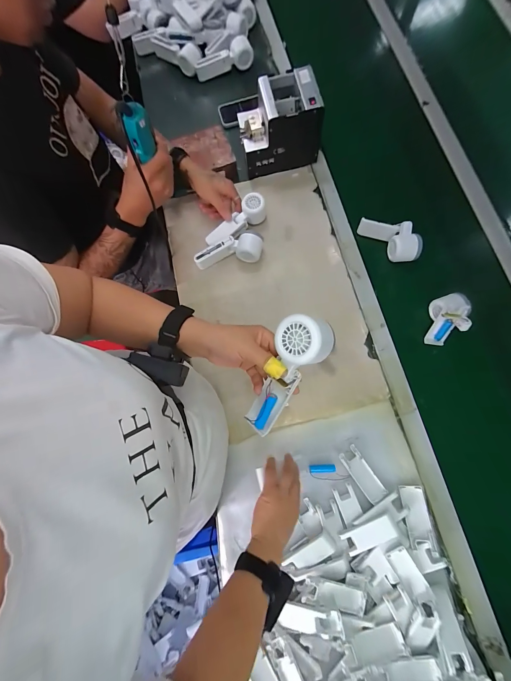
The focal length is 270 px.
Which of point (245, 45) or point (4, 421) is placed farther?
point (245, 45)

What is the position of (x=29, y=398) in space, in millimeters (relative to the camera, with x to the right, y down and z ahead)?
(-150, 39, 181)

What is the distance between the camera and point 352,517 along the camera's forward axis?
0.499 m

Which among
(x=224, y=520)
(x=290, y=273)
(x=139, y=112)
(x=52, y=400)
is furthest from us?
(x=290, y=273)

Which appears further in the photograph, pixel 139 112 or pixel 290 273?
pixel 290 273

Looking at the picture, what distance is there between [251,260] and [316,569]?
623 mm

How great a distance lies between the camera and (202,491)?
404 mm

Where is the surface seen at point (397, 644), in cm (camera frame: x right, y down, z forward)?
(22.2, 47.6, 42.6)

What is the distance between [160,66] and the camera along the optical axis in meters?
0.781

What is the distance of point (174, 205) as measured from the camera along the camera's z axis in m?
0.704

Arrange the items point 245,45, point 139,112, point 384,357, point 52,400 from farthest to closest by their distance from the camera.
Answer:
point 245,45 > point 384,357 > point 139,112 > point 52,400

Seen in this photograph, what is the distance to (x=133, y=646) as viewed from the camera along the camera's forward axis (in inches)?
7.88

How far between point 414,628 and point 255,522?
30.1 centimetres

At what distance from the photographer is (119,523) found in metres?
0.200

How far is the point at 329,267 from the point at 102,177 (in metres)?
0.552

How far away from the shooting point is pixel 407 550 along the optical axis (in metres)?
0.467

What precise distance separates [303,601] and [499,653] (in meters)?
0.319

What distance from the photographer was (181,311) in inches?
14.17

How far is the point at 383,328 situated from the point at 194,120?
806mm

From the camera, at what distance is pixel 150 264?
821mm

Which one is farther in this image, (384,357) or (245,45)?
(245,45)

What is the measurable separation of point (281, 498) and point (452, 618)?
13.13 inches

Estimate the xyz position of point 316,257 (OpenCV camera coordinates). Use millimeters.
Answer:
(143, -196, 645)
